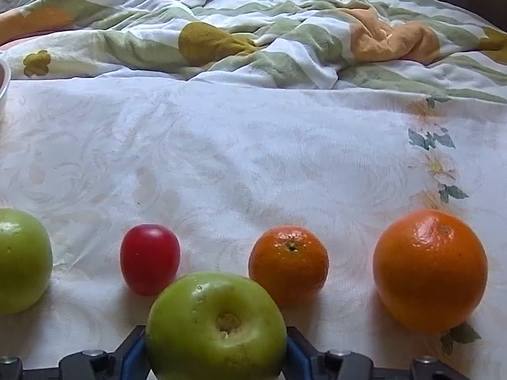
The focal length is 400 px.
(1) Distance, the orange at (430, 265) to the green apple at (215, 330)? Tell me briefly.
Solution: Straight line: 9.6 cm.
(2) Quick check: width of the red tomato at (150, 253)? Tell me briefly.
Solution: Approximately 2.8 cm.
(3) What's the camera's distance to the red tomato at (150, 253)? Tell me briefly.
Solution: About 17.9 cm from the camera.
